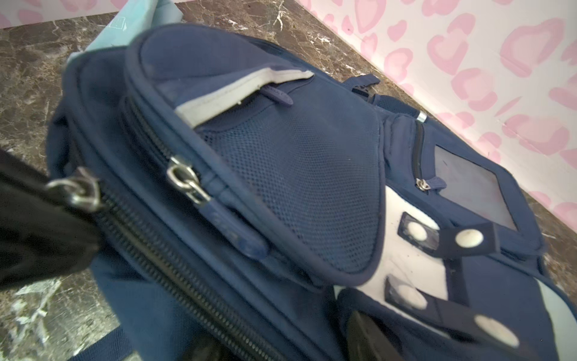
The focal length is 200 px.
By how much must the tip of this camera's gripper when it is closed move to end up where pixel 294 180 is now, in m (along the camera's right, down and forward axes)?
(0.005, -0.051, 0.002)

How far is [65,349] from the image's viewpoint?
157 mm

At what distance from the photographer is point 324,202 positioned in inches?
3.95

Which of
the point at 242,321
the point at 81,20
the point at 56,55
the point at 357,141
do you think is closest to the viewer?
the point at 242,321

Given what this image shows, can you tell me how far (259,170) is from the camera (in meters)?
0.09

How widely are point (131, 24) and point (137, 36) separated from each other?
0.25 meters

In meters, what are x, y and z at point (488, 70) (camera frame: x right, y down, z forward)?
(0.331, -0.170, 0.331)

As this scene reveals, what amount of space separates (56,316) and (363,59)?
56.1 cm

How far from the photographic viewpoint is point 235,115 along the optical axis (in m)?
0.10

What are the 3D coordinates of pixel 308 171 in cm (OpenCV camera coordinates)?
(1.2, -0.5, 10.8)

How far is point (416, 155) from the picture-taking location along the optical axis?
0.23 meters

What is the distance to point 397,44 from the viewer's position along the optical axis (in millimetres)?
411

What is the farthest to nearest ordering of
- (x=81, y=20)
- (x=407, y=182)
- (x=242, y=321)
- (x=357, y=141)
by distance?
1. (x=81, y=20)
2. (x=407, y=182)
3. (x=357, y=141)
4. (x=242, y=321)

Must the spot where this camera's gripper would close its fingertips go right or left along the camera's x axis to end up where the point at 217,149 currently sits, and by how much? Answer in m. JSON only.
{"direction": "left", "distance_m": 0.026}

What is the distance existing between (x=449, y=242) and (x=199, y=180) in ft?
0.59

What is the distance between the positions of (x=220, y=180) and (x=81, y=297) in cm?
20.5

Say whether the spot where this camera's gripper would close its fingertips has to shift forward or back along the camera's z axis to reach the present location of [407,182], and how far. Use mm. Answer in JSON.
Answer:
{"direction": "forward", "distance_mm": 114}

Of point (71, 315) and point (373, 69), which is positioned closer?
point (71, 315)

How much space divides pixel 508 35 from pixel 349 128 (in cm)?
34.1

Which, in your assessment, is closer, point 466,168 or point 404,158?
point 404,158

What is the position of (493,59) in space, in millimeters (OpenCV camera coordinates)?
(329, -182, 321)

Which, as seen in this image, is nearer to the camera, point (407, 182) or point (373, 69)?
point (407, 182)

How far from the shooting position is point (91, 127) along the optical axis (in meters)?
0.07

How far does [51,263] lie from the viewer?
0.06 meters

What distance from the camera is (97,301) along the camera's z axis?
0.17m

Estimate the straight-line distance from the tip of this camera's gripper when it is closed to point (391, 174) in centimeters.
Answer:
17.0
